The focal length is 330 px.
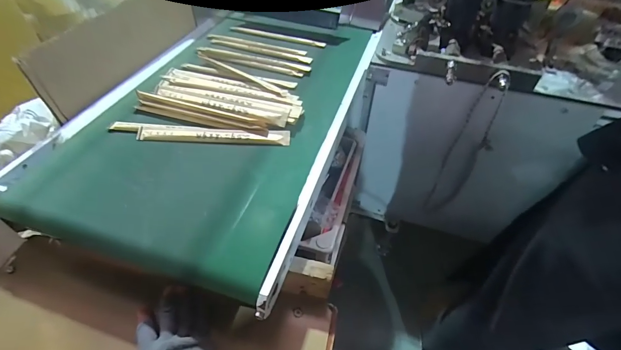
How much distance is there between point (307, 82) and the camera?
64.6cm

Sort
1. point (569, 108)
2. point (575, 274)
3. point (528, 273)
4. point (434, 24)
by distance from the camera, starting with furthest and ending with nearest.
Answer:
point (434, 24)
point (569, 108)
point (528, 273)
point (575, 274)

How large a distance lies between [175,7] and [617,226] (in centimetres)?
83.8

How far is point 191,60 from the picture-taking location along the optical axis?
26.54 inches

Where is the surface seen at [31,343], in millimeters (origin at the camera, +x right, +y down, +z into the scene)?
(-403, 243, 480)

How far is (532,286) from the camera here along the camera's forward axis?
46.6 centimetres

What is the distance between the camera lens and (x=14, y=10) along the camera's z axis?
833 millimetres

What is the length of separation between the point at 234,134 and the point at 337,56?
32.6 cm

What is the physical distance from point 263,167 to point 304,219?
98 mm

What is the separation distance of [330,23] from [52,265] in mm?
701

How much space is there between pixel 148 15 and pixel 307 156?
0.469 metres

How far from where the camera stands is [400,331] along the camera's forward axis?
0.935 m

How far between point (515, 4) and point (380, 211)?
0.620 m

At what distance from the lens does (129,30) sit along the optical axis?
633 millimetres

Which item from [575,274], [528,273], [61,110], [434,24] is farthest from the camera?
[434,24]

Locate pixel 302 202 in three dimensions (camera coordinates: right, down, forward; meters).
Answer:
(-0.011, 0.037, 0.445)

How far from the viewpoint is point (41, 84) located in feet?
1.625

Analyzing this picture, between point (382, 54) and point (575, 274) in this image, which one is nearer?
point (575, 274)

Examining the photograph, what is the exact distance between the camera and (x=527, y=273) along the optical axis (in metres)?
0.470

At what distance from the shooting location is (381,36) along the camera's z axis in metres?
0.778

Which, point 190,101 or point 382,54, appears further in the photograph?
point 382,54

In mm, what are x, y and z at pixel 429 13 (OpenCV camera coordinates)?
(254, -343, 708)
